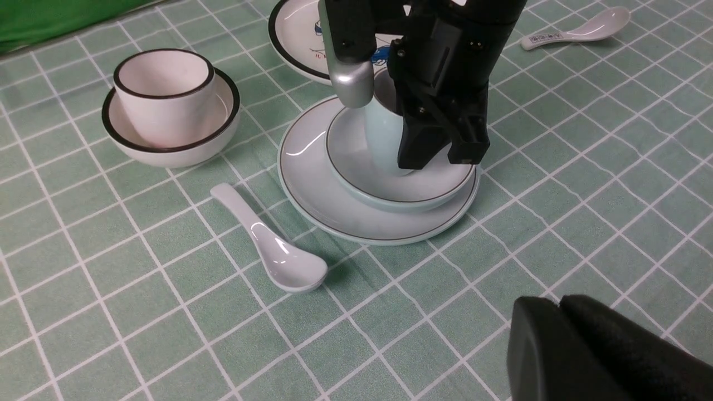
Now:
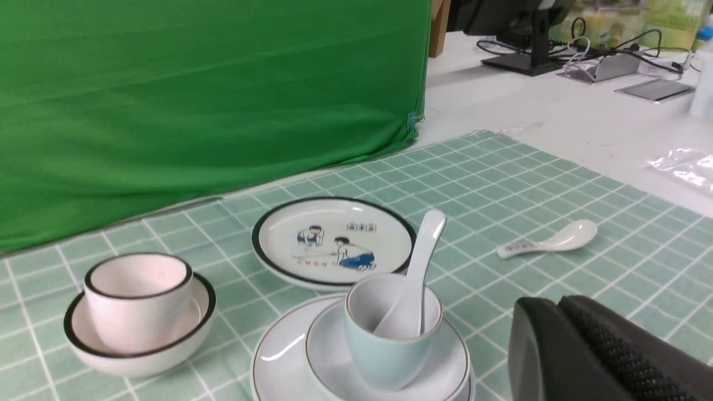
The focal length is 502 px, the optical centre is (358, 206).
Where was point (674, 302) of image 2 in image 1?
[692, 97]
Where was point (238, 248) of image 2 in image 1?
[255, 40]
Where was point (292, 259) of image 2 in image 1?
[310, 53]
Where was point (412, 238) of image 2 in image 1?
hidden
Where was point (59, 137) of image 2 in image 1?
out of view
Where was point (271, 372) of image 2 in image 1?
[296, 165]
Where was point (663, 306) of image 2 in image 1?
[679, 101]
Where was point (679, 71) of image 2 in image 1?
out of view
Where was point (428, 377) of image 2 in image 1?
[437, 169]
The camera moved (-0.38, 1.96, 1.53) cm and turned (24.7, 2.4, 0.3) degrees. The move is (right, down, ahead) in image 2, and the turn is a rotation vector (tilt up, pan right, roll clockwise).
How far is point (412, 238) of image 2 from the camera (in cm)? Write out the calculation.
Same point in image 1: hidden, so can't triangulate
Estimated depth ≈ 58.5 cm
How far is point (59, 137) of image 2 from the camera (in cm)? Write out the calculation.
Same point in image 1: out of view, so can't triangulate
Estimated depth ≈ 53.9 cm
